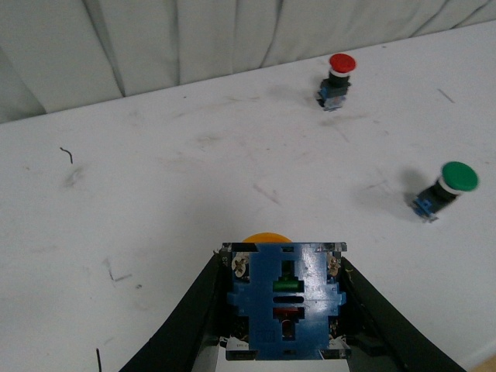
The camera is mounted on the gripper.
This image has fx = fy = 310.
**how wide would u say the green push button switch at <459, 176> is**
Maybe 3.5 cm.

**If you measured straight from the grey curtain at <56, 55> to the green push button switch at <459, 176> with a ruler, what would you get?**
About 47.0 cm.

